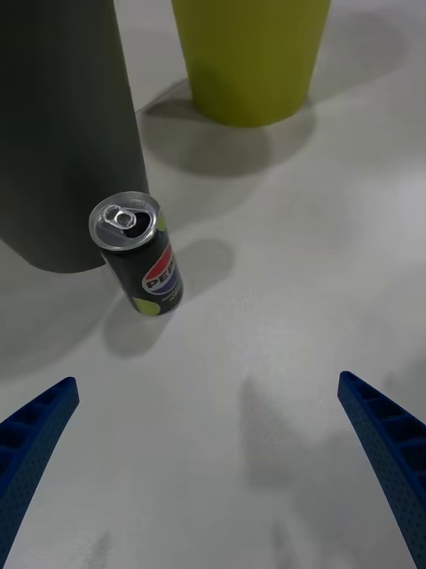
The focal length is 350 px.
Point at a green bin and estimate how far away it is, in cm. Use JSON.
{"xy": [248, 58], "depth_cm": 36.4}
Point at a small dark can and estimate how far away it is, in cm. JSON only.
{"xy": [139, 254], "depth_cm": 24.0}
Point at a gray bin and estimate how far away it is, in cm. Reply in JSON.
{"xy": [62, 133], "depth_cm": 22.5}
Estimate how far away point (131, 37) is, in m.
0.581
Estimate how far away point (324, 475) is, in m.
0.245
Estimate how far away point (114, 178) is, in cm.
28.6
